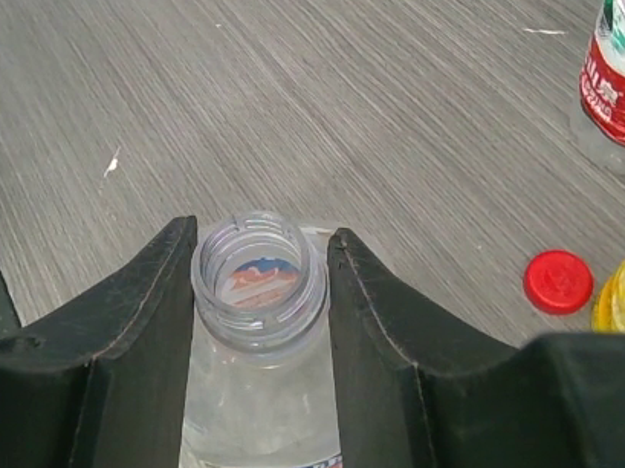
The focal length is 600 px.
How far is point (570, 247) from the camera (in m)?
0.310
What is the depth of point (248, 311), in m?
0.136
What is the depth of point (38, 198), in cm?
41.2
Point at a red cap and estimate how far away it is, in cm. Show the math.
Position in the image: (558, 283)
Edge pixels: (558, 250), (558, 315)
Size in the image = 315 - 250 = 65 px
True size ≈ 3.2 cm
Depth = focal length × true size / size in the image = 600 × 3.2 / 65 = 29.5 cm
